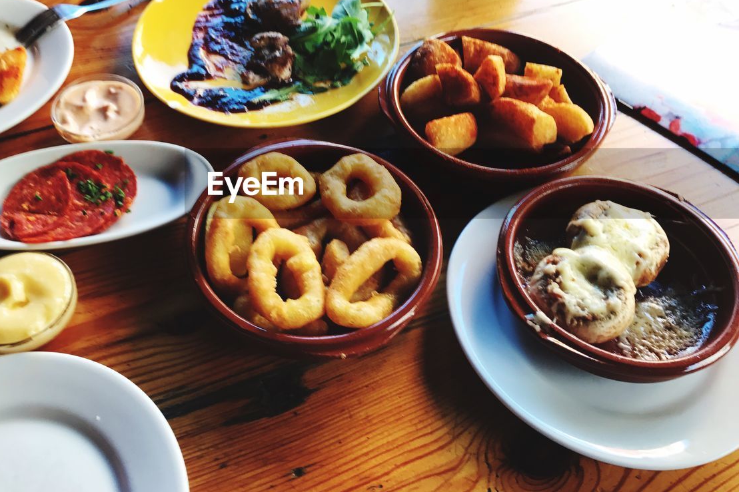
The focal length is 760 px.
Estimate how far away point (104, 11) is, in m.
0.657
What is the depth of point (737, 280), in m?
0.404
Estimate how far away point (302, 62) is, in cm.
59.5
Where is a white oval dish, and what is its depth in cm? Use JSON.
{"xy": [147, 212], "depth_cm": 49.1}
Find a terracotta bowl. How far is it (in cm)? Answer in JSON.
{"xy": [340, 338], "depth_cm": 39.0}
